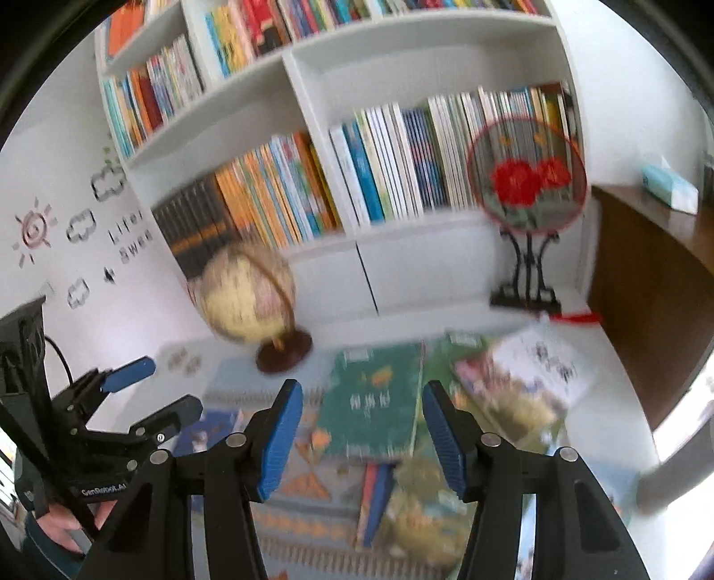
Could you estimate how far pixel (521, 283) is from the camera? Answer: roughly 47.0 cm
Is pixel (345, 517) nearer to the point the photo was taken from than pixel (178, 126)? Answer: yes
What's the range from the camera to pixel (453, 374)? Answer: roughly 40.0 cm
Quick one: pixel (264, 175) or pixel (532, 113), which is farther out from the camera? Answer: pixel (264, 175)
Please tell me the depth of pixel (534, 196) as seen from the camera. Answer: roughly 34.9 cm
